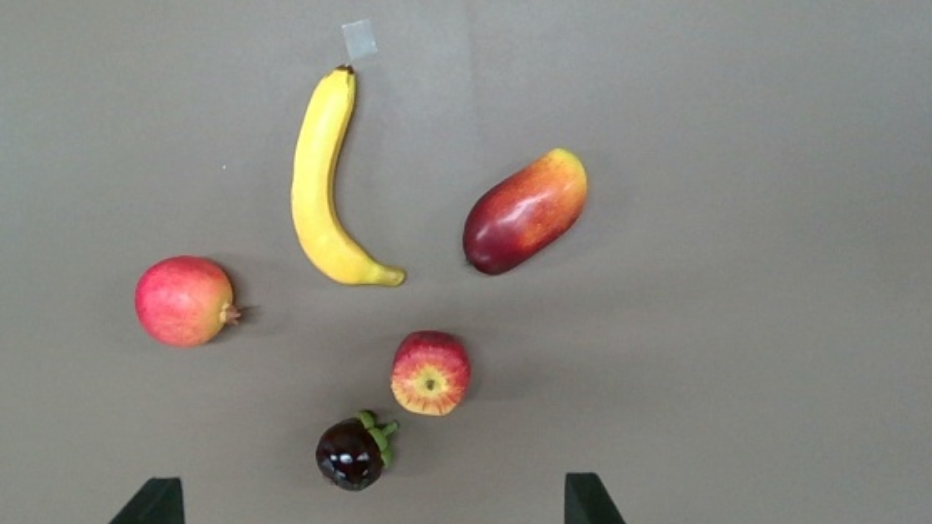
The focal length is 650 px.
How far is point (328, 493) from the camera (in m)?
0.610
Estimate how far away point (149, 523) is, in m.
0.130
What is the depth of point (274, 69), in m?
0.556
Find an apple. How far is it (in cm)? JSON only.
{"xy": [431, 372], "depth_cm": 52.5}
